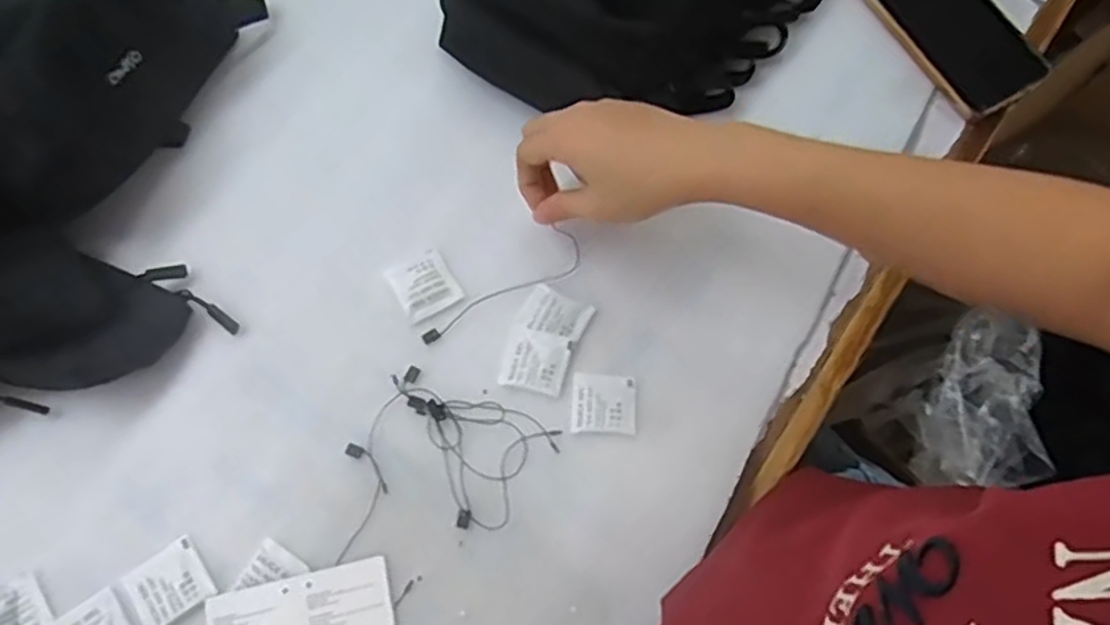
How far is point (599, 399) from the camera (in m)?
0.464
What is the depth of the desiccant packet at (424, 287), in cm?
48.8
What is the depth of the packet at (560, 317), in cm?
48.3
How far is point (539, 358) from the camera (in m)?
0.471
